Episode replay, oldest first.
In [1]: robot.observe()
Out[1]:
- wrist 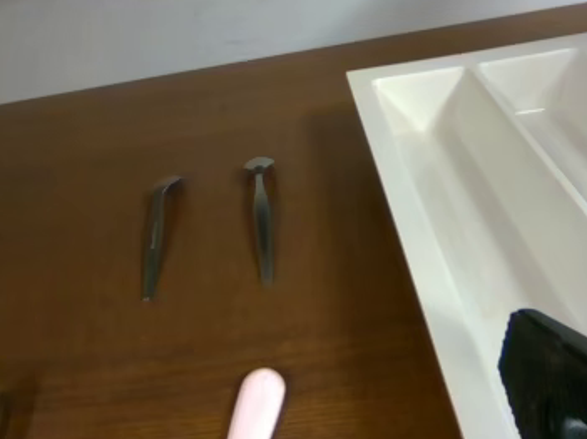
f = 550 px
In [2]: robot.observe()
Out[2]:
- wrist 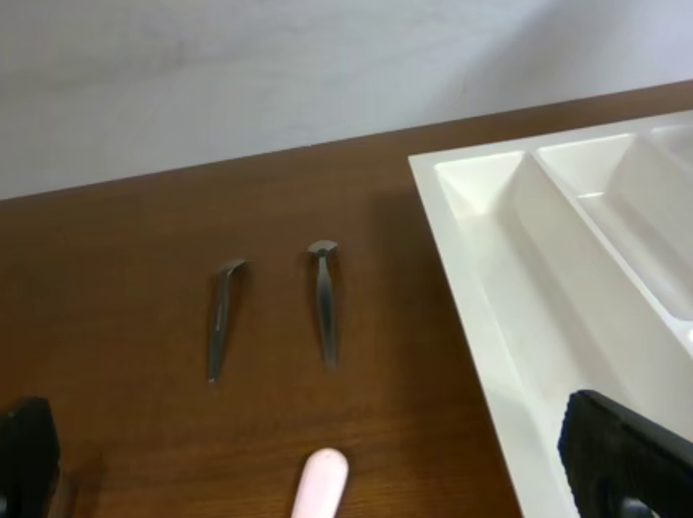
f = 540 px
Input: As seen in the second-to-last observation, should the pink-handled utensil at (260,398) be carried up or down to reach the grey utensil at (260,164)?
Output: up
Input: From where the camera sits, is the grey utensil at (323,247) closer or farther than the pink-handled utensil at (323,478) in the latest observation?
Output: farther
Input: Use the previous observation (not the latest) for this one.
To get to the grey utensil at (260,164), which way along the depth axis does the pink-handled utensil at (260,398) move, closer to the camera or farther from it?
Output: farther
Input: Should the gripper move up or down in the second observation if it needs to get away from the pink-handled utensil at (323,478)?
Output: up
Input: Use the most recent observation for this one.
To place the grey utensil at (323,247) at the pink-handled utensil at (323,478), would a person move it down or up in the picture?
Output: down
